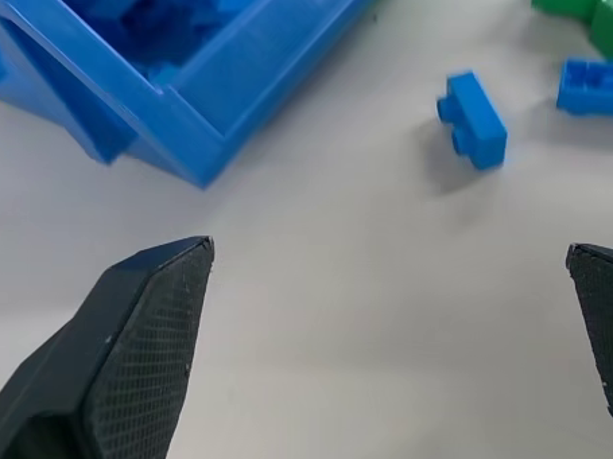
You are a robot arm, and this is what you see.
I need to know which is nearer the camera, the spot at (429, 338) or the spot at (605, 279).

The spot at (605, 279)

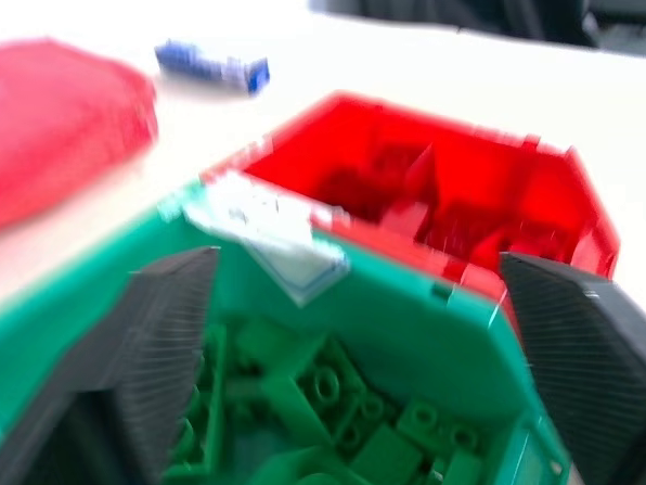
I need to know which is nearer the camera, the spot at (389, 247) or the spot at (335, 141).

The spot at (389, 247)

